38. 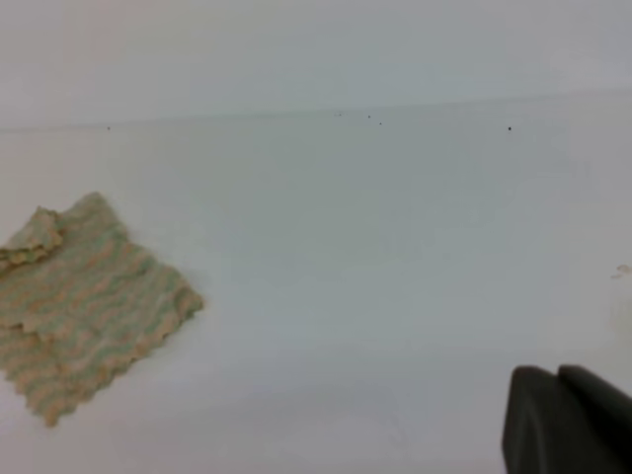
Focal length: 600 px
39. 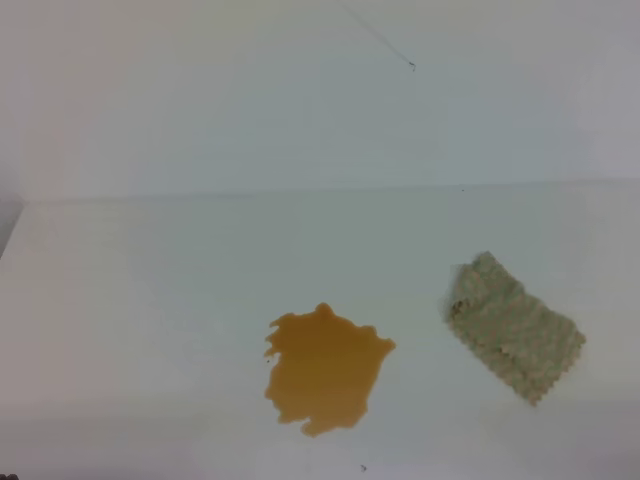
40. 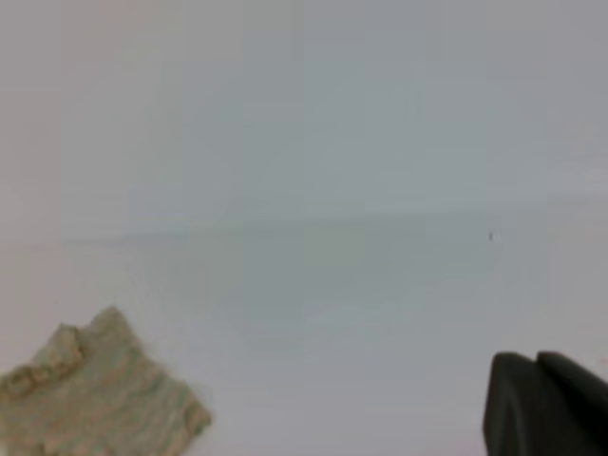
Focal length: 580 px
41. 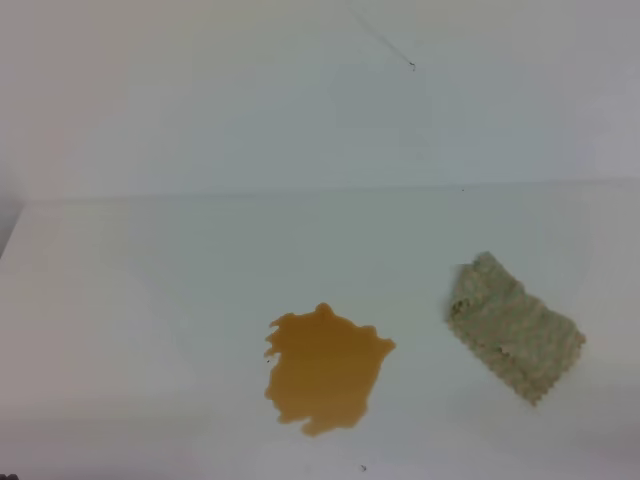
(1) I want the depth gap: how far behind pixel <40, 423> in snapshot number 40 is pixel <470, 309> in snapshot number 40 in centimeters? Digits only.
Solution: 13.7
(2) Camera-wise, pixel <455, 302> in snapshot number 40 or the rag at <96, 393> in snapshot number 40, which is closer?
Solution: rag at <96, 393> in snapshot number 40
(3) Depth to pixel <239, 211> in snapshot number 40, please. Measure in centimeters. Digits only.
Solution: 61.3
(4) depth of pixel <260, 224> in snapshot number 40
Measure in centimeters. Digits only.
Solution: 61.6
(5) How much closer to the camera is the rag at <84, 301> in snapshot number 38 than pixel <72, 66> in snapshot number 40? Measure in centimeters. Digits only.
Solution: 14.7
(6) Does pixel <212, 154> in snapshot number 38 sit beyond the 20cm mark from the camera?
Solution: Yes
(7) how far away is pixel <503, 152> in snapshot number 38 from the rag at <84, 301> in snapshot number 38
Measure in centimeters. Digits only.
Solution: 37.6
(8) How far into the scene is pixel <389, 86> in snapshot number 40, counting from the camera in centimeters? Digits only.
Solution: 56.9
